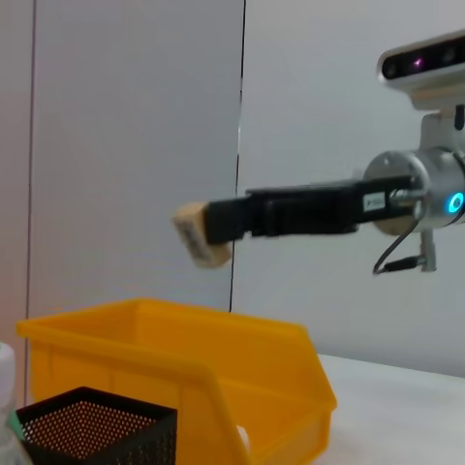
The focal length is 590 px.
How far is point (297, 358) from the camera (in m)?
0.503
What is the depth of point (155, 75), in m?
0.715
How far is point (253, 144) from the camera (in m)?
0.915
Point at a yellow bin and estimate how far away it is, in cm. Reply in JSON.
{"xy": [229, 370], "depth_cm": 53.3}
